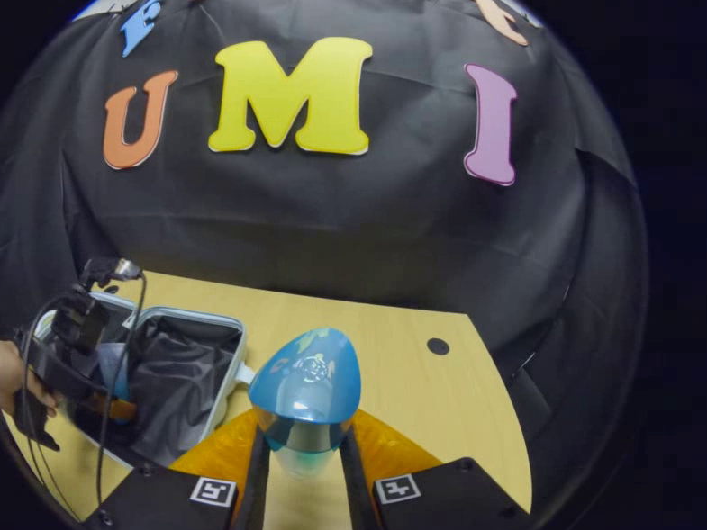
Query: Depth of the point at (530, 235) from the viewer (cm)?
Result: 63.8
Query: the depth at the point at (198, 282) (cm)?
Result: 68.7
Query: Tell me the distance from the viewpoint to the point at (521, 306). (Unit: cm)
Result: 72.1
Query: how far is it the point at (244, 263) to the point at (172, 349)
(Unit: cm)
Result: 32.0
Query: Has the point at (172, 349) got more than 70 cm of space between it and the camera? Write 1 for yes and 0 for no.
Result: 0
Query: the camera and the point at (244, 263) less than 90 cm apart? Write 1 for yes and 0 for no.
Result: 1
